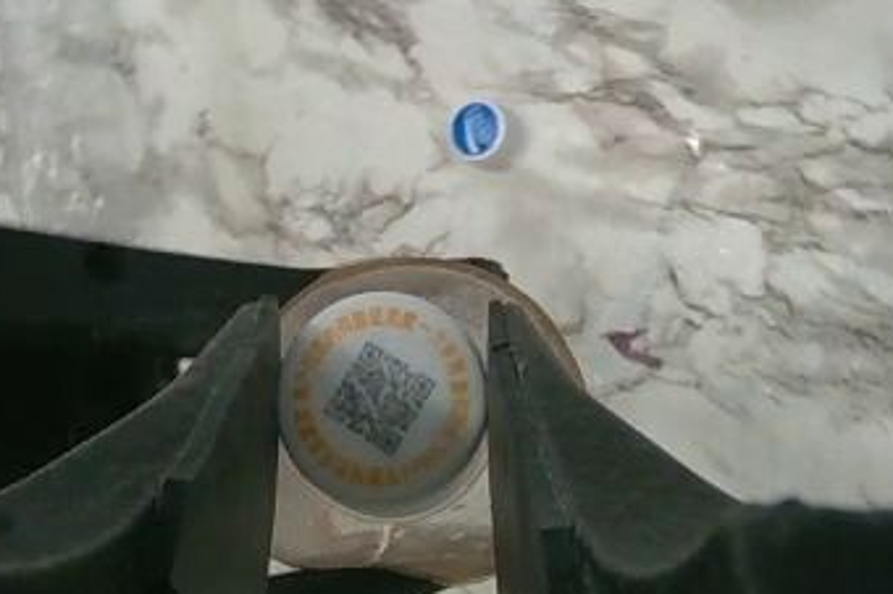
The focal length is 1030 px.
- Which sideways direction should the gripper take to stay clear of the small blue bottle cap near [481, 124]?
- left
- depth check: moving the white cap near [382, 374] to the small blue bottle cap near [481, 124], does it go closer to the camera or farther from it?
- farther
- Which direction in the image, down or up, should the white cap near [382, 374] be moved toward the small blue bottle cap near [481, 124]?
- up
